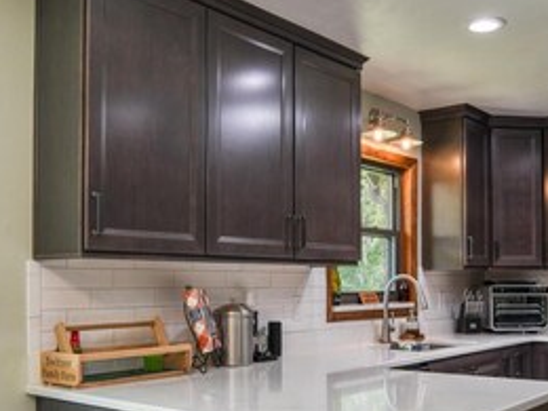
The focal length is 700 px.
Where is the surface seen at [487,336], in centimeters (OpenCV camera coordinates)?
(144, 88, 450)

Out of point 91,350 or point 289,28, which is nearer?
point 91,350

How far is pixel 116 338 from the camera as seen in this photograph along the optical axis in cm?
273

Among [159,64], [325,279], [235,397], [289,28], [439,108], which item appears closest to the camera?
[235,397]

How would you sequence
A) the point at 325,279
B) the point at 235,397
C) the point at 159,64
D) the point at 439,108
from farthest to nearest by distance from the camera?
1. the point at 439,108
2. the point at 325,279
3. the point at 159,64
4. the point at 235,397

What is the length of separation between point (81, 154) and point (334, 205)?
1.28 metres

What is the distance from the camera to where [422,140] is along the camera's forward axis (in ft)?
15.4

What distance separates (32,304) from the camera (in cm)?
251

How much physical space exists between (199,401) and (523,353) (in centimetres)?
286

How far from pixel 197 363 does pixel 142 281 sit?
403 mm

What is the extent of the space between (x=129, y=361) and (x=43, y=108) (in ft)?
3.17

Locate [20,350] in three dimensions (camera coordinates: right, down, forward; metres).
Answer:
(-0.87, 0.51, 2.46)

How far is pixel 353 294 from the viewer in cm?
411

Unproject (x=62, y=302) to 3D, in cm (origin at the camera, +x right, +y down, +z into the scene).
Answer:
(-77, 36, 260)

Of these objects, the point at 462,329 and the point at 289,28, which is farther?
the point at 462,329

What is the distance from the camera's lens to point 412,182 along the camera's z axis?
15.3 feet

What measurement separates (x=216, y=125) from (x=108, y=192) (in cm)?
55

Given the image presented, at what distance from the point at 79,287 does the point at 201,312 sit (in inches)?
19.1

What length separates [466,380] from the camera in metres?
2.31

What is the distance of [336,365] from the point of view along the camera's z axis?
3.05 m

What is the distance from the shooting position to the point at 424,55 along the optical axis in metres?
3.60

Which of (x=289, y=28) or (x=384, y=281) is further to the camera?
(x=384, y=281)

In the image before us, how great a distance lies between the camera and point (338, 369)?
2.85m
